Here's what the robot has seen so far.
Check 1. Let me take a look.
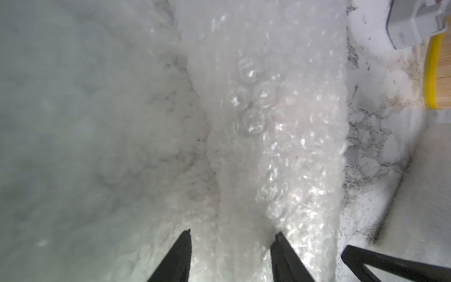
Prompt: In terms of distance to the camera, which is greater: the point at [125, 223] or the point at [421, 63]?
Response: The point at [421, 63].

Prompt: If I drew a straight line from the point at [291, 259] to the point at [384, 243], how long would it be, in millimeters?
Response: 332 millimeters.

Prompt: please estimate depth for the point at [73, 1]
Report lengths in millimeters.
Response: 73 millimeters.

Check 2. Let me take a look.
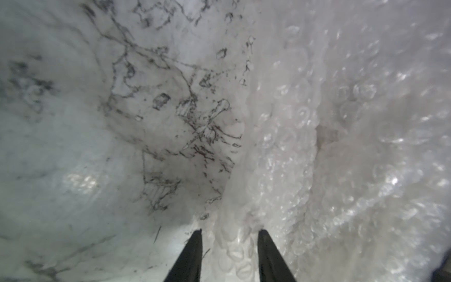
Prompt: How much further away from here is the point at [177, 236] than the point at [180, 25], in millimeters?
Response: 22 millimeters.

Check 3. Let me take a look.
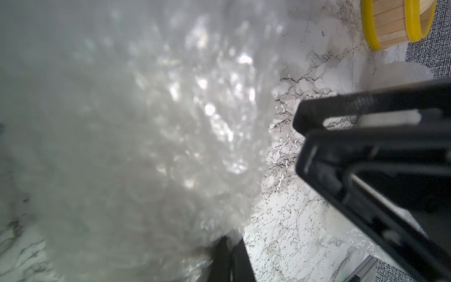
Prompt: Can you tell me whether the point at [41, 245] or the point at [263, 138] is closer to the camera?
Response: The point at [41, 245].

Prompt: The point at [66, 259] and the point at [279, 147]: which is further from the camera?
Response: The point at [279, 147].

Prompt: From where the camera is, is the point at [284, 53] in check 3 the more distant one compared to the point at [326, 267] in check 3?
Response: No.

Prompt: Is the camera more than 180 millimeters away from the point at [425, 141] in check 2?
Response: No.

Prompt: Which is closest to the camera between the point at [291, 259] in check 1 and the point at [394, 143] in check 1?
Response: The point at [291, 259] in check 1.

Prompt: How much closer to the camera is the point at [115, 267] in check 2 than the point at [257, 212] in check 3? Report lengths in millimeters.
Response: 90 millimeters.

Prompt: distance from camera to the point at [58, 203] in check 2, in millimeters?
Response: 80 millimeters.

